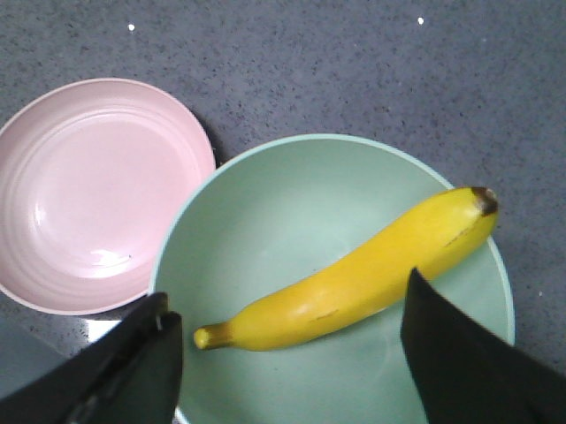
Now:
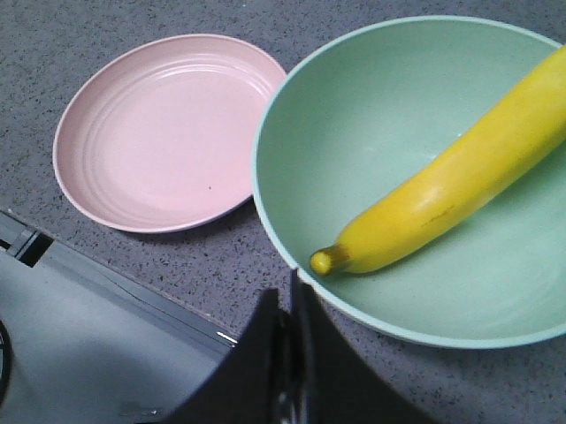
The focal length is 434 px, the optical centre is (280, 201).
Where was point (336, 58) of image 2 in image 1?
[243, 169]
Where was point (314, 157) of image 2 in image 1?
[225, 250]
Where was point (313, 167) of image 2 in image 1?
[224, 259]
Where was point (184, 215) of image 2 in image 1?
[104, 284]
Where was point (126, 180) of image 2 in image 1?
[47, 240]
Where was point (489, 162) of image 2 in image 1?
[372, 288]
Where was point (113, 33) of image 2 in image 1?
[31, 53]
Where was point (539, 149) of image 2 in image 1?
hidden
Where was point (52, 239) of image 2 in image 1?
out of view
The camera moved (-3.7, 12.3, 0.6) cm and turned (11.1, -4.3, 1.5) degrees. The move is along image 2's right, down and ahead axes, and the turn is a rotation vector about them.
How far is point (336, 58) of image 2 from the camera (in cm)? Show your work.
In image 1: (243, 169)
Lens distortion: small
Without the rotation = (243, 169) rotated by (-11.1, 4.3, -1.5) degrees = (276, 254)
Parallax in y = 254 - 58 = 196 px
Pixels from centre = 254 - 201 = 53 px
Depth = (focal length * move down - pixels from centre * move ahead) / parallax = (434 * 12.3 - 53 * 0.6) / 196 = (5338.2 - 31.8) / 196 = 5306.4 / 196 = 27.1 cm
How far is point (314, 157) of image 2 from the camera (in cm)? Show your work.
In image 1: (225, 250)
Lens distortion: small
Without the rotation = (225, 250) rotated by (-11.1, 4.3, -1.5) degrees = (259, 339)
Parallax in y = 339 - 157 = 182 px
Pixels from centre = 339 - 201 = 138 px
Depth = (focal length * move down - pixels from centre * move ahead) / parallax = (434 * 12.3 - 138 * 0.6) / 182 = (5338.2 - 82.8) / 182 = 5255.4 / 182 = 28.9 cm
